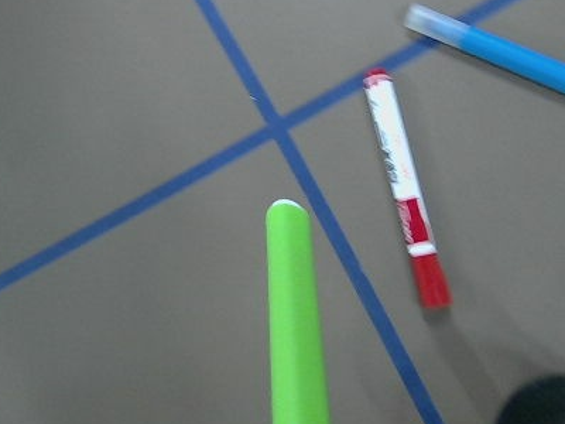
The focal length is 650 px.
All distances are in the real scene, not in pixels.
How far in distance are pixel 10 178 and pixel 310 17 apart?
23.3 centimetres

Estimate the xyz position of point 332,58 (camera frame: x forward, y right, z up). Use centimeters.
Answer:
(41.8, 3.2, 9.9)

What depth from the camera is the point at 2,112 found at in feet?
1.478

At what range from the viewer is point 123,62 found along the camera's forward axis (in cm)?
44.0

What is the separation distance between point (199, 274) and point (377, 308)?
113 mm

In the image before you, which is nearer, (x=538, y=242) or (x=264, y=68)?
(x=538, y=242)

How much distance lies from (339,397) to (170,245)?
141 millimetres

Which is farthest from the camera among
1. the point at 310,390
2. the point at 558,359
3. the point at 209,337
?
the point at 209,337

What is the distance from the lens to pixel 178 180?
42.6 centimetres

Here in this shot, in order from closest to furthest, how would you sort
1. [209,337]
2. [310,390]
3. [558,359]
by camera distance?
[310,390] → [558,359] → [209,337]

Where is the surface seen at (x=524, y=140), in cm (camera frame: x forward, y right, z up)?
(39.6, 14.5, 4.3)

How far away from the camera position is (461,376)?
1.275 ft

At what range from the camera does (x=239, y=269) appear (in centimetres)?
41.4

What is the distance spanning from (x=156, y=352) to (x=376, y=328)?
13.9 cm

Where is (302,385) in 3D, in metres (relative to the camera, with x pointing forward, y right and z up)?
(0.153, 0.005, -0.040)

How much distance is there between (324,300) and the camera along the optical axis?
40.5 centimetres

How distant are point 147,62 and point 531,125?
0.821ft

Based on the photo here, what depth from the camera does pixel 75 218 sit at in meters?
0.434

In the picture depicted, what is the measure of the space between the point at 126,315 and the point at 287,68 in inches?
7.56

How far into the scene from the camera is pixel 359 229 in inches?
15.97

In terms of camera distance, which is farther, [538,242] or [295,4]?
[295,4]

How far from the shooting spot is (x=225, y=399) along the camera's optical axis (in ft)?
1.338

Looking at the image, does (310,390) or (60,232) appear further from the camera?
(60,232)
